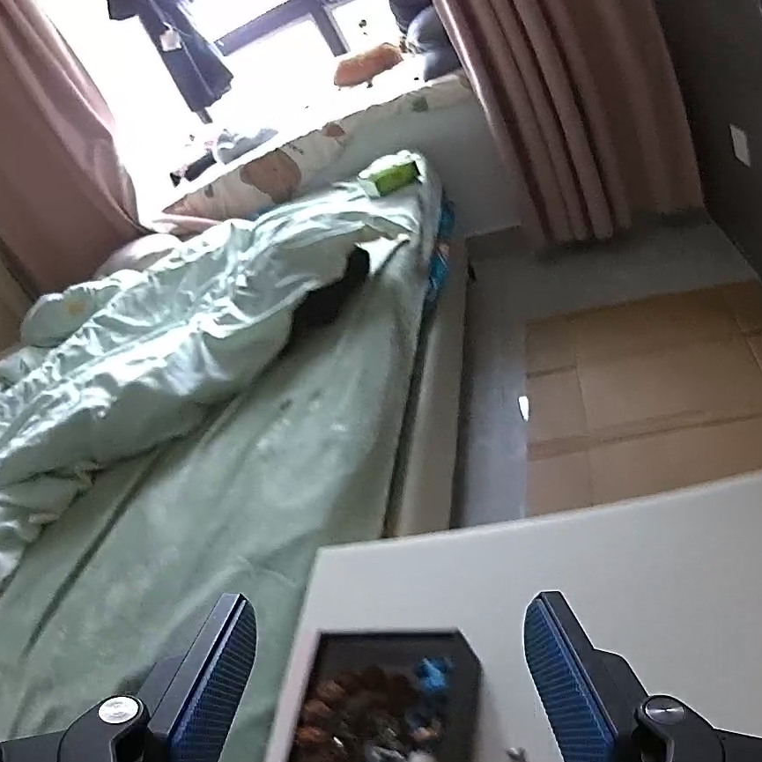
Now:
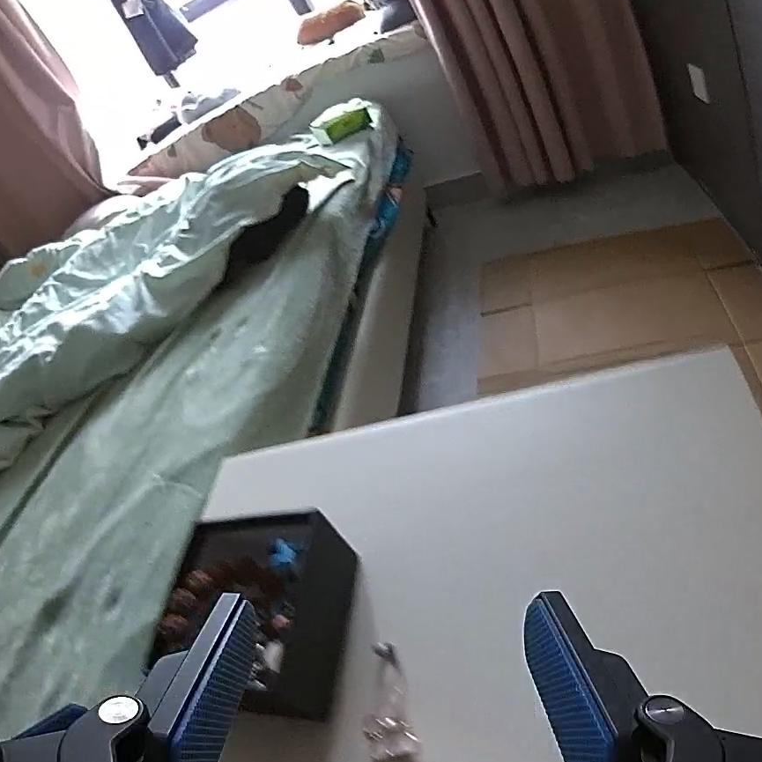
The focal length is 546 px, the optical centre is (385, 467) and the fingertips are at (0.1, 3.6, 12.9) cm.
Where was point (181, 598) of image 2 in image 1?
[316, 710]
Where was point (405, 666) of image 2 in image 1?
out of view
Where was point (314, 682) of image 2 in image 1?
out of view
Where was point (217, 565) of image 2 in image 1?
[344, 673]
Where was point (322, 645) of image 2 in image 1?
[456, 750]
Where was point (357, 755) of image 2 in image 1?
out of view
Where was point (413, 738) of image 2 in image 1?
out of view
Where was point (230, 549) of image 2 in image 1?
[355, 657]
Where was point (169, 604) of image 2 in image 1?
[302, 715]
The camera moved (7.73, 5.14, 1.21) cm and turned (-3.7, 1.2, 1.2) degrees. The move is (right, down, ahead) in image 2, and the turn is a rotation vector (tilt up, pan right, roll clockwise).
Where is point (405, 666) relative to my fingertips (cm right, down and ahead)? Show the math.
In image 1: out of view, so can't triangulate
Estimated depth: about 28.8 cm
Right of the camera: about 1.1 cm
Down from the camera: about 11.0 cm
Offset = (right, down, depth) - fingertips = (1.1, 11.0, 28.8) - (0.1, 3.6, 12.9) = (1.0, 7.4, 15.9) cm
Between the fingers? no
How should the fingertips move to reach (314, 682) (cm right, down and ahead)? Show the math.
In image 1: out of view, so can't triangulate
Estimated depth: about 28.1 cm
Right of the camera: about -3.9 cm
Down from the camera: about 11.8 cm
Offset = (right, down, depth) - fingertips = (-3.9, 11.8, 28.1) - (0.1, 3.6, 12.9) = (-4.0, 8.2, 15.2) cm
Between the fingers? no
